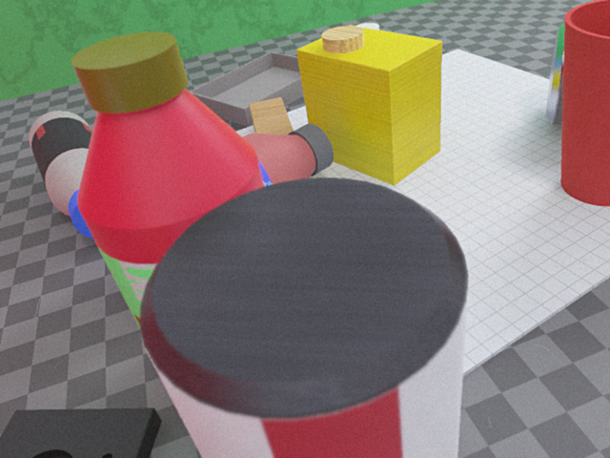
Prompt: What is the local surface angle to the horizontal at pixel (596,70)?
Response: 83°

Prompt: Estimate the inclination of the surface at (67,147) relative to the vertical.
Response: 89°

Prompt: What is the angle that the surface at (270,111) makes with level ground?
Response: 0°

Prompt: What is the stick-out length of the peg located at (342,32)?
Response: 8 mm

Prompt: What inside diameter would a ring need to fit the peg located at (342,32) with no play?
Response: 25 mm

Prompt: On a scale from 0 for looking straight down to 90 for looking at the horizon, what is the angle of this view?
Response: 53°

